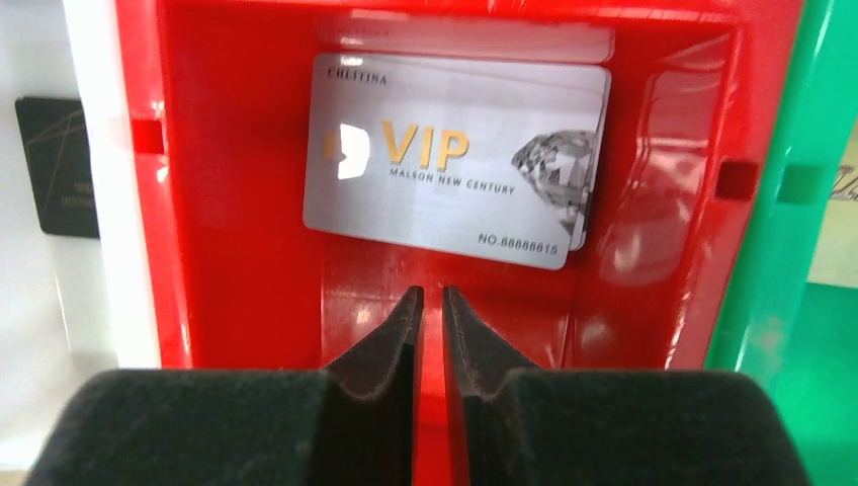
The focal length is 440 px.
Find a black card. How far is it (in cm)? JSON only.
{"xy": [52, 124], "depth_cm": 17.0}
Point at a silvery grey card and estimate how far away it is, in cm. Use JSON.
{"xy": [454, 141], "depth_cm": 13.3}
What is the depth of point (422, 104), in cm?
13.1
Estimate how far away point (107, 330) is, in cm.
19.7
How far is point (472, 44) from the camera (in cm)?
11.5
